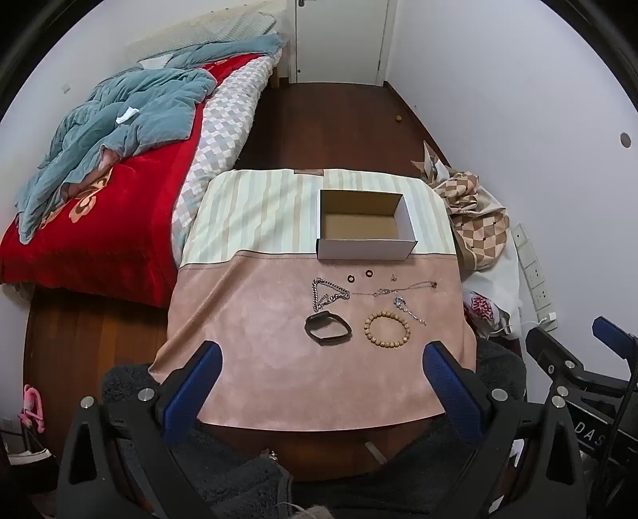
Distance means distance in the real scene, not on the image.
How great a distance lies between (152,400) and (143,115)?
0.924m

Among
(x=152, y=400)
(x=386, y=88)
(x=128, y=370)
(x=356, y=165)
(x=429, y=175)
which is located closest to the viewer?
(x=152, y=400)

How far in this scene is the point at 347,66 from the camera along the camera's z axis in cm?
172.2

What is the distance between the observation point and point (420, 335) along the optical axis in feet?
1.344

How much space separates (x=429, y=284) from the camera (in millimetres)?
457

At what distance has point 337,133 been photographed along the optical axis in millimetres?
1421

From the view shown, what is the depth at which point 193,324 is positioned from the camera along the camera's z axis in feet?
1.271

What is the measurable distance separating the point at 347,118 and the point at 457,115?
805 mm

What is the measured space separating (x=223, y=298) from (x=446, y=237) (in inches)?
19.39

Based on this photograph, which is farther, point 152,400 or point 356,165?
point 356,165

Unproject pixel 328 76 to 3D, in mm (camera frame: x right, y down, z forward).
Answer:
(73, -1899, 1837)

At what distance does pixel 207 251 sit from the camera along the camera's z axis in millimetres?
464

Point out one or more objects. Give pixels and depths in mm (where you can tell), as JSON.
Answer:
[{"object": "worktop", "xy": [279, 383], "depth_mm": 365}, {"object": "chunky silver chain", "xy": [329, 295]}, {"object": "wooden bead bracelet", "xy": [386, 329]}, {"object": "thin necklace", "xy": [402, 289]}, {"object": "open cardboard box", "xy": [365, 228], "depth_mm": 510}, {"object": "black band", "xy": [328, 327]}]

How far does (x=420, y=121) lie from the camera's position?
4.775 ft

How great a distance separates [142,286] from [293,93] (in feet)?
6.615

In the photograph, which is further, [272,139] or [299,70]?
[299,70]

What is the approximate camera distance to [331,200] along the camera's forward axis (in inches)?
19.31

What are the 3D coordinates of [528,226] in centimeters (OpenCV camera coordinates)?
(82.2, -17.7, 69.4)
